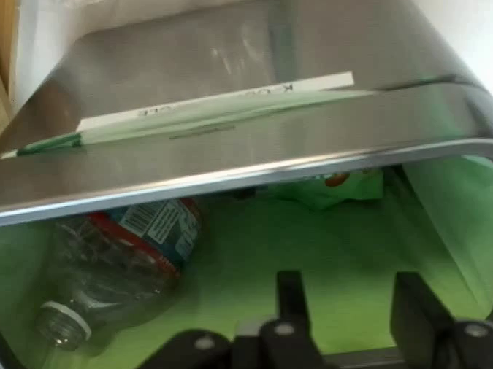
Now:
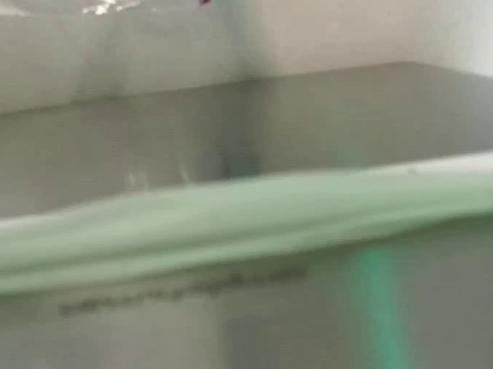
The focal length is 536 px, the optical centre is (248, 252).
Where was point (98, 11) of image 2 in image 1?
out of view
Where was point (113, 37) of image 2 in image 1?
out of view
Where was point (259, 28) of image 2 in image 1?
out of view
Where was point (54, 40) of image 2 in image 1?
out of view
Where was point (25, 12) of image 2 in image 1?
out of view
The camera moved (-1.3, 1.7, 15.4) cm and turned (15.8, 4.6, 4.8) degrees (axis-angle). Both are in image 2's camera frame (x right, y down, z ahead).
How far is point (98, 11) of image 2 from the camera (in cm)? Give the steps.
In image 1: out of view, so can't triangulate
Depth by eye ~ 18.6 cm
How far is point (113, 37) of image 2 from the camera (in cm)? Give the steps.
In image 1: out of view, so can't triangulate
Depth by eye ~ 20.5 cm
